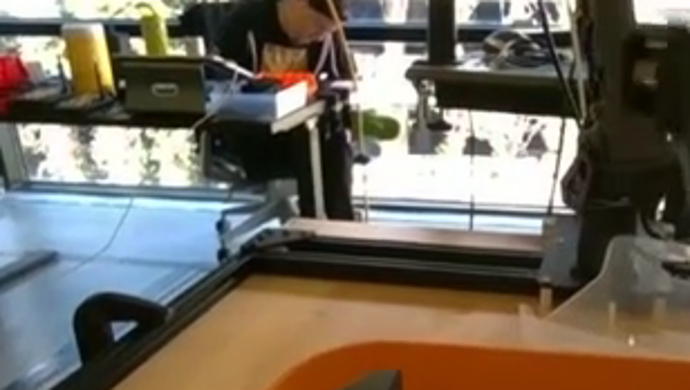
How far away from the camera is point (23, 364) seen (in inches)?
99.74

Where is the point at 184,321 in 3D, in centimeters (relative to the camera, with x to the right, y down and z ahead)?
(-13.9, 11.4, 67.5)

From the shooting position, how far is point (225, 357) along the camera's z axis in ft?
2.029

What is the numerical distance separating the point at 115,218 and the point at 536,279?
3.438 m

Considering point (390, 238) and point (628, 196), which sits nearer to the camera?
point (628, 196)

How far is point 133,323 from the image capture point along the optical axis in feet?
2.193

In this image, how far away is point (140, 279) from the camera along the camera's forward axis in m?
3.172

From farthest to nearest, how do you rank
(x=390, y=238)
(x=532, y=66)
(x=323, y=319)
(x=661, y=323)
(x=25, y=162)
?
(x=25, y=162), (x=532, y=66), (x=390, y=238), (x=323, y=319), (x=661, y=323)

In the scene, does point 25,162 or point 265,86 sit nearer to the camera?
point 265,86

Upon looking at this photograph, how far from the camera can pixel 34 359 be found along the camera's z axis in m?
2.562

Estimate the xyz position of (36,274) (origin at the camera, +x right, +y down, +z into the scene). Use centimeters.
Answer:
(-125.2, 34.6, 329.7)

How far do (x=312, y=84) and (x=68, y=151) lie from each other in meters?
2.125

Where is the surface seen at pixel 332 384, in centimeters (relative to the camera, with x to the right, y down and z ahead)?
(-0.6, 9.4, 35.9)

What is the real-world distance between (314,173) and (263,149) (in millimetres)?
195

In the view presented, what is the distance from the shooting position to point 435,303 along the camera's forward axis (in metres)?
0.693

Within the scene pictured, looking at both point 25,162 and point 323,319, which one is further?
point 25,162

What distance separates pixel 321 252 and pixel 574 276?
0.902ft

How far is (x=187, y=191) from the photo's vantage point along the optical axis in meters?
3.901

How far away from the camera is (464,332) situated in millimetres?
627

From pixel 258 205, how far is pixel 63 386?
298.3cm

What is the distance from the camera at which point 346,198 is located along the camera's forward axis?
106.89 inches

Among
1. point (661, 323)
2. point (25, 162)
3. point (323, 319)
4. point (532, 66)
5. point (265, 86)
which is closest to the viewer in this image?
point (661, 323)

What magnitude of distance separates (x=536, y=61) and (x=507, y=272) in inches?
23.07
